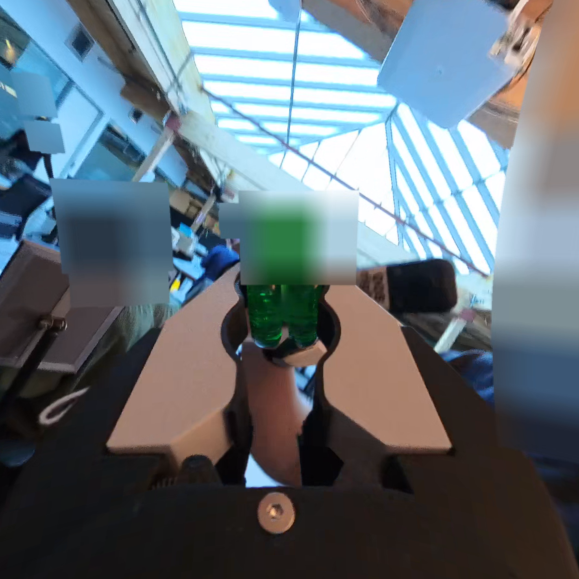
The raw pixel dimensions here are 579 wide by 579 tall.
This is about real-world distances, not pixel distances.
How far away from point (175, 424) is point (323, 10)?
262.3cm

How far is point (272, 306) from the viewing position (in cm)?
11.6

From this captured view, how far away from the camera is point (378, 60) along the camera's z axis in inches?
82.27

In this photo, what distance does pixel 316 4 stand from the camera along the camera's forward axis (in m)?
1.995

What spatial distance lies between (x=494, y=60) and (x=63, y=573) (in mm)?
1864

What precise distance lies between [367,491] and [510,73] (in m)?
1.856

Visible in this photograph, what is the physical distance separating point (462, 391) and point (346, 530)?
43 millimetres

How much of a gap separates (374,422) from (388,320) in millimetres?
36

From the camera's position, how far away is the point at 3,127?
4947 millimetres

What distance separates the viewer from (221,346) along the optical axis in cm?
8.7

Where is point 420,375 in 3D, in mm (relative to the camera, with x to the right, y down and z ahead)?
(33, 22, 78)

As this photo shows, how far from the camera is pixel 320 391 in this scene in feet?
0.238

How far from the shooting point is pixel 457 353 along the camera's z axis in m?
0.416

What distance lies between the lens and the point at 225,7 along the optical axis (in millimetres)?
5046

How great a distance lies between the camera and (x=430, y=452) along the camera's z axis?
62 millimetres

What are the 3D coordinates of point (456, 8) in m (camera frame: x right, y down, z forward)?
(0.655, -1.087, 1.258)

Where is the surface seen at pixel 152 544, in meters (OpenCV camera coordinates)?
(-0.020, 0.038, 0.046)

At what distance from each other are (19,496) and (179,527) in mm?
32
